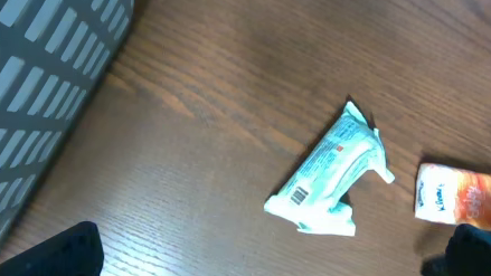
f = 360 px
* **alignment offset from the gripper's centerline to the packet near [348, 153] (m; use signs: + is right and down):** [0.067, 0.096]
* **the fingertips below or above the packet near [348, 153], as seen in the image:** below
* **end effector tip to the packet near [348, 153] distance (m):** 0.229
